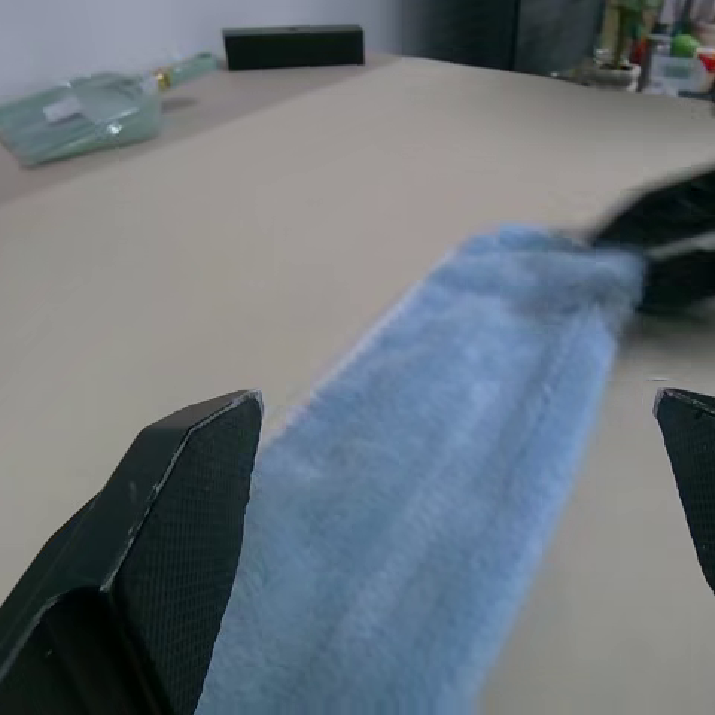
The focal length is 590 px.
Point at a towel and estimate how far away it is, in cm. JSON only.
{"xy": [410, 495], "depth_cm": 18.9}
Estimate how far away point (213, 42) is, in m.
0.723
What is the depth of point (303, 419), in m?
0.221
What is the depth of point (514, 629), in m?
0.159
